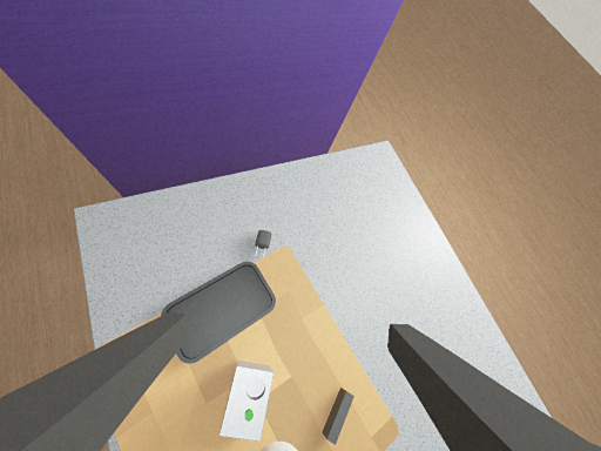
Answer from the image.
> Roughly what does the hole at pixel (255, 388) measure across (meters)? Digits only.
0.023
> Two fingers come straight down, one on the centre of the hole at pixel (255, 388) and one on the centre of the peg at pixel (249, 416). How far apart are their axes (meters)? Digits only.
0.025
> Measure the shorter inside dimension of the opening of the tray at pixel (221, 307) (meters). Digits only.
0.077
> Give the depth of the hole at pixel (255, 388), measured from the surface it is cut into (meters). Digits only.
0.014
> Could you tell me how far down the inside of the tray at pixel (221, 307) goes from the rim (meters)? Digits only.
0.010
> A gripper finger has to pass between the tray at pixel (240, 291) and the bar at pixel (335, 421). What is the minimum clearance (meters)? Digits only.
0.152
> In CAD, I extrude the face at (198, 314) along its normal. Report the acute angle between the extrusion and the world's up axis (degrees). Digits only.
0
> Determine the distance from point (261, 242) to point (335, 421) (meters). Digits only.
0.268
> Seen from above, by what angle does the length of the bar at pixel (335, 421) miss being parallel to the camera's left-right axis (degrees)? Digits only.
59
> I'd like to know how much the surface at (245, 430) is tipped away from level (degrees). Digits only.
0
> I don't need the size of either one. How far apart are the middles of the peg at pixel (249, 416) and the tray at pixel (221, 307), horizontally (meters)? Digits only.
0.128
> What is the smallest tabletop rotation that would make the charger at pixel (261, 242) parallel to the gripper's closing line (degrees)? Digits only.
83
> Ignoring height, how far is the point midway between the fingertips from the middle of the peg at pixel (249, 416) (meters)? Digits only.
0.095
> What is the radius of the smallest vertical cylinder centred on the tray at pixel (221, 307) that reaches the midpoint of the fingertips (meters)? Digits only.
0.056
